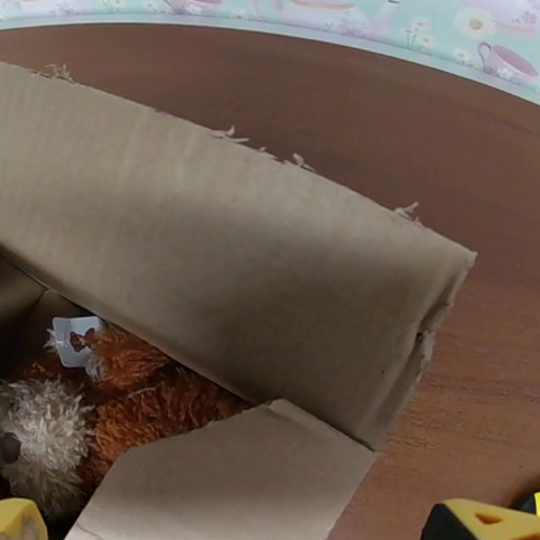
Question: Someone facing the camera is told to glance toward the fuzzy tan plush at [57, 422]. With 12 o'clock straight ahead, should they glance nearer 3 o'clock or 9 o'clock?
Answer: 3 o'clock

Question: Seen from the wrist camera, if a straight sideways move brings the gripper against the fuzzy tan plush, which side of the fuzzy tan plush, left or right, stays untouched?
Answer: left

